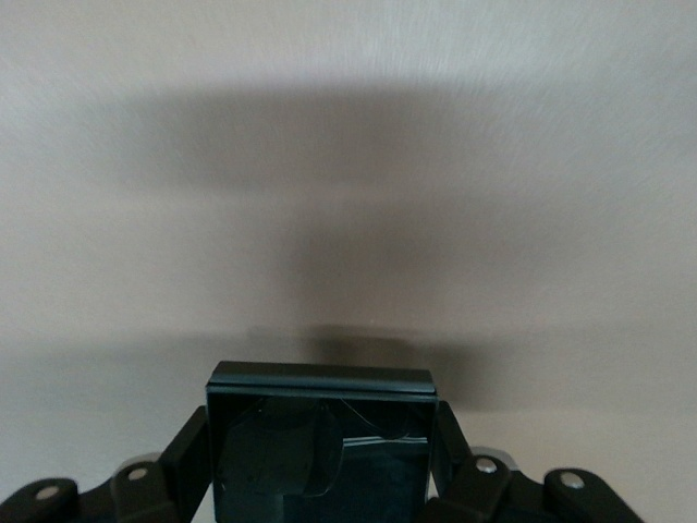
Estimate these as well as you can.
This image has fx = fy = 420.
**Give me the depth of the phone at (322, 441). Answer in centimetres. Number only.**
13.2

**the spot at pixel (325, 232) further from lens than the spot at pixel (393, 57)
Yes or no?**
yes

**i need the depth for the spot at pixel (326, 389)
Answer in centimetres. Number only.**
13.1

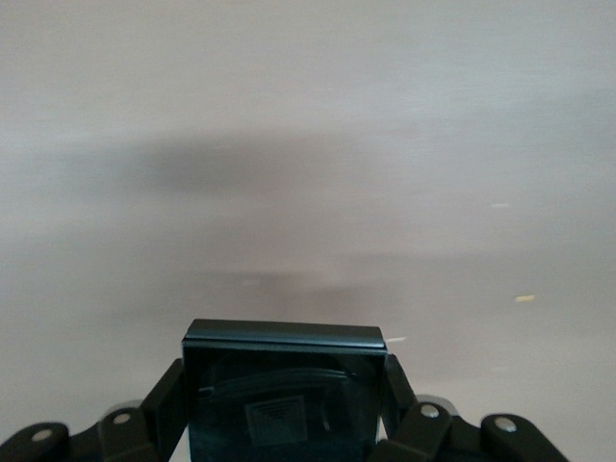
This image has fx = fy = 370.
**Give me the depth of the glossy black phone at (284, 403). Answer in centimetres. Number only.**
13.4

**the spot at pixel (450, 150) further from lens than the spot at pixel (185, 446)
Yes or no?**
no

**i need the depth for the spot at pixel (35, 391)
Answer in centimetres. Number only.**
25.9

